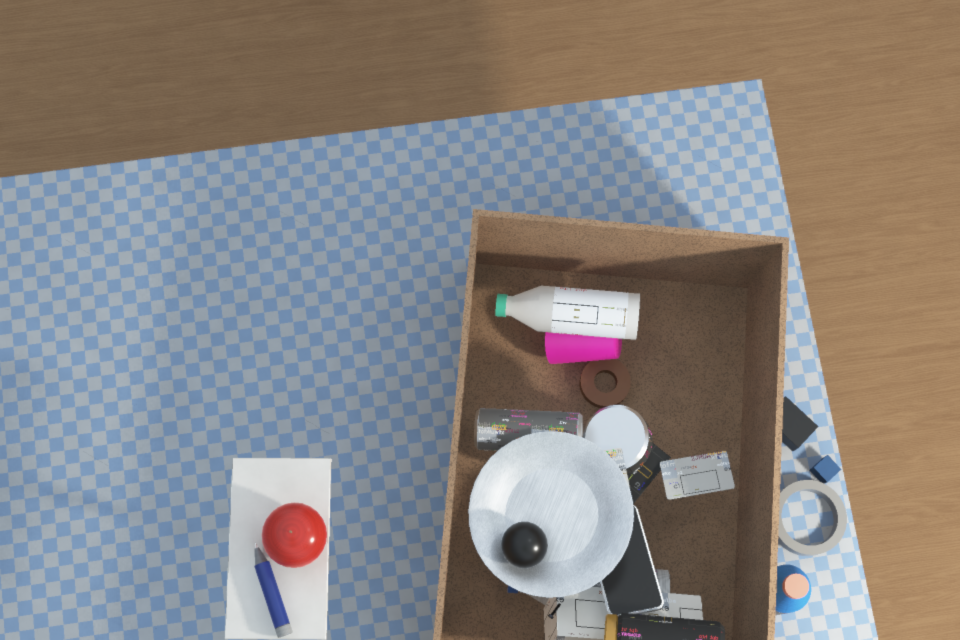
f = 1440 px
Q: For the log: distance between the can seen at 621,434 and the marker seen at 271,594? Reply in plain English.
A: The Euclidean distance from the can seen at 621,434 to the marker seen at 271,594 measures 0.48m.
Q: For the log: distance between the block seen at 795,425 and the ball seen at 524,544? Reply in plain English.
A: The Euclidean distance from the block seen at 795,425 to the ball seen at 524,544 measures 0.45m.
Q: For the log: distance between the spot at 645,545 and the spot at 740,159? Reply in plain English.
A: The Euclidean distance from the spot at 645,545 to the spot at 740,159 measures 0.60m.
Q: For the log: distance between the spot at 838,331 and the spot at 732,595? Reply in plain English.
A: The Euclidean distance from the spot at 838,331 to the spot at 732,595 measures 0.92m.
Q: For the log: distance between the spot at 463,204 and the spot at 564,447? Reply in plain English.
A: The Euclidean distance from the spot at 463,204 to the spot at 564,447 measures 0.43m.
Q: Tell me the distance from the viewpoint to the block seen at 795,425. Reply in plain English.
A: From where the picture was taken, the block seen at 795,425 is about 1.94m away.
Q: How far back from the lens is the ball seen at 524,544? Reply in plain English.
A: The range from the camera to the ball seen at 524,544 is 1.72m.
